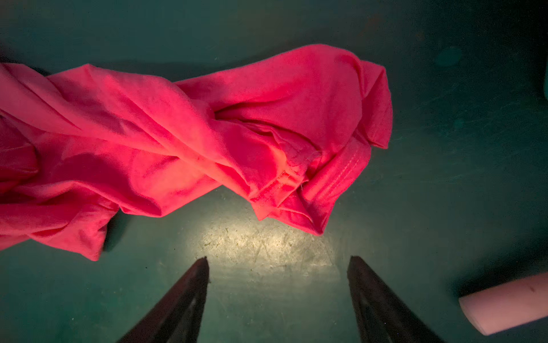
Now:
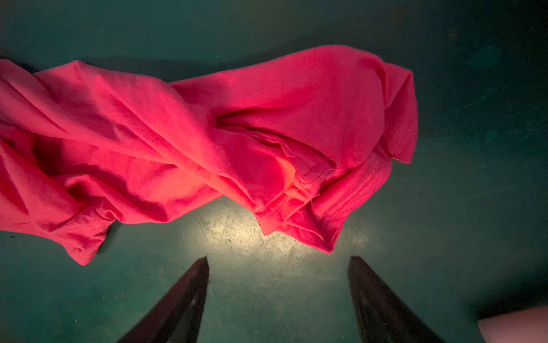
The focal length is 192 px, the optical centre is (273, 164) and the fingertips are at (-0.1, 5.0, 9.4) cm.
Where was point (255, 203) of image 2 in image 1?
[249, 186]
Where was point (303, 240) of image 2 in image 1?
[294, 223]
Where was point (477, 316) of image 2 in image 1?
[458, 294]
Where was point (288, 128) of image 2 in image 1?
[278, 118]
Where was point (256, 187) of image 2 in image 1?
[250, 170]
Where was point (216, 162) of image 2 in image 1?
[215, 148]
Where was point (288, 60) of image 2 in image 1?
[278, 58]
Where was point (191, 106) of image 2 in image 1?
[192, 100]
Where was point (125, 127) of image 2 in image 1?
[131, 122]
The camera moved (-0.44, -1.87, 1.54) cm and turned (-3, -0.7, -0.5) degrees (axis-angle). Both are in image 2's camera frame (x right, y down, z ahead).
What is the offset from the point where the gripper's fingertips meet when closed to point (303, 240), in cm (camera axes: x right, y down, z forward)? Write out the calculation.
Same point in image 1: (294, 223)
Lens distortion: small
Corrected for the turn = (294, 223) rotated by (3, 0.7, 0.5) degrees = (296, 212)
Disparity in y = 212 - 240 = -28 px
Pixels from centre = 212 - 164 = 48 px
Depth = (focal length * move down - pixels from centre * move ahead) / disparity = (192 * (-1.87) - 48 * 1.54) / (-28) = (-359.04 - 73.92) / (-28) = -432.96 / (-28) = 15.5 cm
Right of the camera ~ 2.4 cm
Down from the camera ~ 5.8 cm
From the fingertips = (right, down, depth) - fingertips = (2.4, 5.8, 15.5) - (-0.1, 5.0, 9.4) = (2.5, 0.8, 6.1) cm
Between the fingers? no
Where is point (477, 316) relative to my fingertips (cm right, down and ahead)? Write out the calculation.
Same point in image 1: (458, 294)
Lens distortion: small
Corrected for the turn = (458, 294) rotated by (3, 0.7, 0.5) degrees = (455, 283)
Disparity in y = 283 - 316 = -33 px
Pixels from centre = 283 - 164 = 119 px
Depth = (focal length * move down - pixels from centre * move ahead) / disparity = (192 * (-1.87) - 119 * 1.54) / (-33) = (-359.04 - 183.26) / (-33) = -542.3 / (-33) = 16.4 cm
Right of the camera ~ 17.5 cm
Down from the camera ~ 12.2 cm
From the fingertips = (right, down, depth) - fingertips = (17.5, 12.2, 16.4) - (-0.1, 5.0, 9.4) = (17.6, 7.2, 7.0) cm
Between the fingers? no
